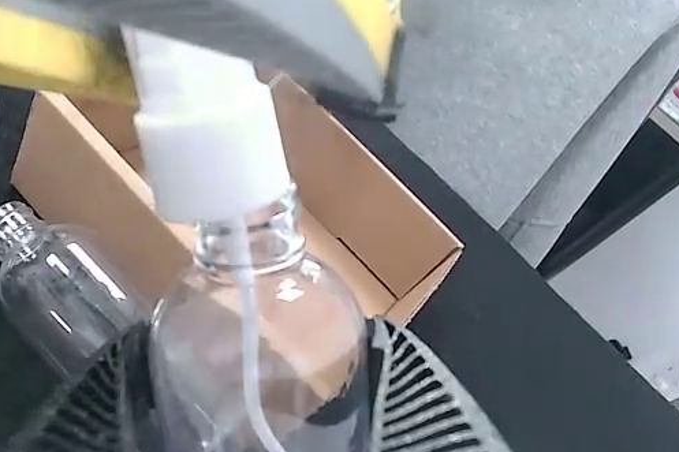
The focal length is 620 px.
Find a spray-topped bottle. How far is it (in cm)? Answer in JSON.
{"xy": [257, 352], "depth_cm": 10.7}
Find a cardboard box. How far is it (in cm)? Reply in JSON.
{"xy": [366, 227], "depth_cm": 33.5}
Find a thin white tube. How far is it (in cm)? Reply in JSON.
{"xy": [245, 277], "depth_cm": 10.8}
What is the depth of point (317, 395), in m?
0.11
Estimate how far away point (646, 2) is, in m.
0.44
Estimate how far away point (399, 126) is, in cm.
52.1
